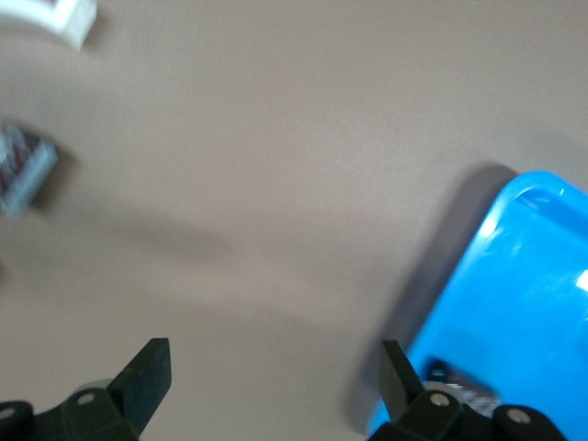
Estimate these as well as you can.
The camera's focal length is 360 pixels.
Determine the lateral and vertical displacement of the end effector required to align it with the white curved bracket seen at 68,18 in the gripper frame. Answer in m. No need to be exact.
0.12 to the left, 0.17 up

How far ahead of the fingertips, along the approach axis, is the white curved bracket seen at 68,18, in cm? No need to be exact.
5

